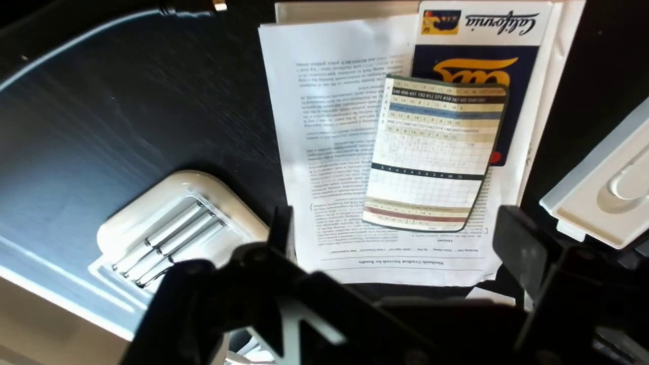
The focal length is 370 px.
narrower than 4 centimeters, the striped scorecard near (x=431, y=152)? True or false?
False

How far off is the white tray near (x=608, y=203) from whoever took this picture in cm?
Maybe 33.2 centimeters.

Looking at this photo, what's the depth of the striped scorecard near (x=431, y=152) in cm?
Roughly 31.9 centimeters.

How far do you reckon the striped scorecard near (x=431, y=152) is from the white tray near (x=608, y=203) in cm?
approx 16.8 centimeters

